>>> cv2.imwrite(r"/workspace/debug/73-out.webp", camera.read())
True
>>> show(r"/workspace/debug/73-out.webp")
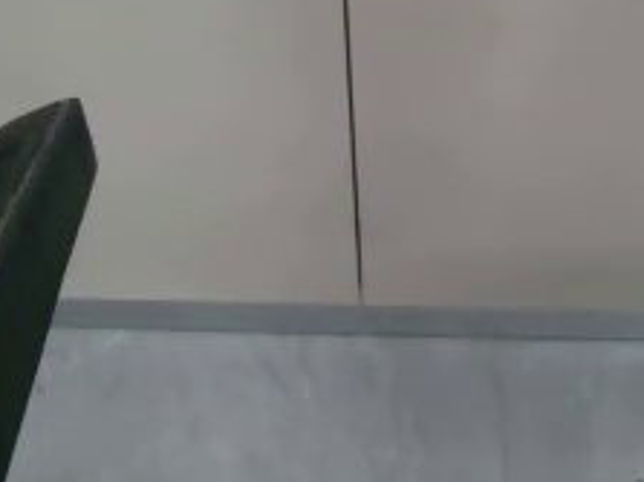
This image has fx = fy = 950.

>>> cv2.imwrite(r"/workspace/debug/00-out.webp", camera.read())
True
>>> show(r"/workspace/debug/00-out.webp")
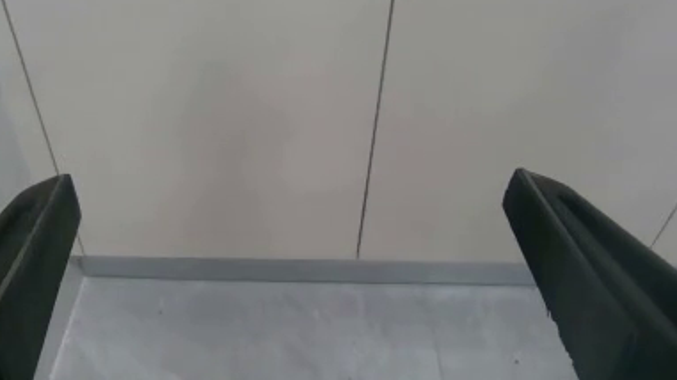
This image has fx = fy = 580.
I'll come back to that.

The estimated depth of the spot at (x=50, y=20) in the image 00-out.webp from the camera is twenty-three inches.
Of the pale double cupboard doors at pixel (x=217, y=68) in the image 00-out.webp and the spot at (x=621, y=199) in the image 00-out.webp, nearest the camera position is the pale double cupboard doors at pixel (x=217, y=68) in the image 00-out.webp.
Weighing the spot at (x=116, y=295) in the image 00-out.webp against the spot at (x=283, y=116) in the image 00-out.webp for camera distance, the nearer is the spot at (x=283, y=116) in the image 00-out.webp.
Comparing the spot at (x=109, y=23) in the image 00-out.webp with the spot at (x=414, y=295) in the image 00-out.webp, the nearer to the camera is the spot at (x=109, y=23) in the image 00-out.webp.
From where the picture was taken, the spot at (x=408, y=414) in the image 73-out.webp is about thirty-three inches away.
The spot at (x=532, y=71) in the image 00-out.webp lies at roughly twenty-seven inches from the camera.
